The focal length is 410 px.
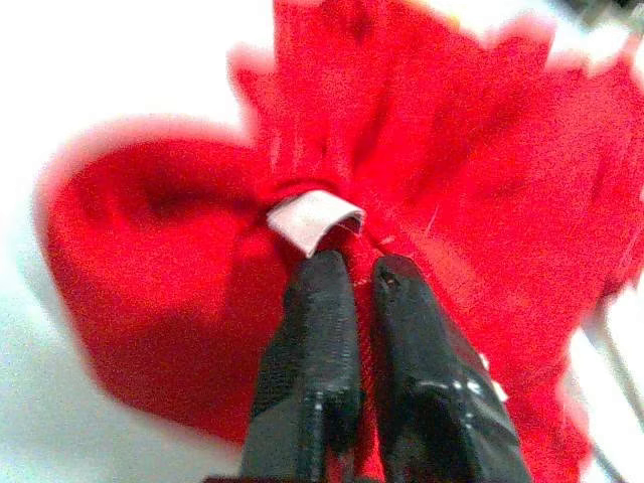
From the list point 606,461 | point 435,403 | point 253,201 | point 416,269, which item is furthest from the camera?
point 606,461

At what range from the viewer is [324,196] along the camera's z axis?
11.1cm

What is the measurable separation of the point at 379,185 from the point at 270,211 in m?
0.049

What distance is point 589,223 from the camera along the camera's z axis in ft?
0.532

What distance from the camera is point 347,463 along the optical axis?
6.0cm

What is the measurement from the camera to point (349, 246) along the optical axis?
98mm

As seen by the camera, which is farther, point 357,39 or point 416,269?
point 357,39

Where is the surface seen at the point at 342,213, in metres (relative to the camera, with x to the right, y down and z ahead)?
(0.004, -0.007, 0.099)

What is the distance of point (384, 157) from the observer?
15.0 centimetres

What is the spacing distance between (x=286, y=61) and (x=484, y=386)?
0.554ft

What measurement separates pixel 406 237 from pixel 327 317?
0.069 metres

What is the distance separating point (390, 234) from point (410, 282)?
0.053m

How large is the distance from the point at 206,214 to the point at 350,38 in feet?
0.427

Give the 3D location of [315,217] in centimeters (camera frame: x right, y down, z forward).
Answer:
(-0.2, -0.6, 10.0)

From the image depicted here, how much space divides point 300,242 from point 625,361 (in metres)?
0.170

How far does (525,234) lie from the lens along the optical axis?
0.149m

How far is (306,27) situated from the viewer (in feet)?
0.657

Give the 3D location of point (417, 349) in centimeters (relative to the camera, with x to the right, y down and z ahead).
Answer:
(1.4, 1.6, 6.1)

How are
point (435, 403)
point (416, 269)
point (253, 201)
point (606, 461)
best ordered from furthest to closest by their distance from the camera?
point (606, 461) → point (253, 201) → point (416, 269) → point (435, 403)

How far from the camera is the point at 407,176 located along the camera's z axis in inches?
5.84

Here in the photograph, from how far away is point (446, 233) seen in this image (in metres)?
0.140

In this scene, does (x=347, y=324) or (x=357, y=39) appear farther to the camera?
(x=357, y=39)

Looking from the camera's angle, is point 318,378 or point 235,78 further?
point 235,78
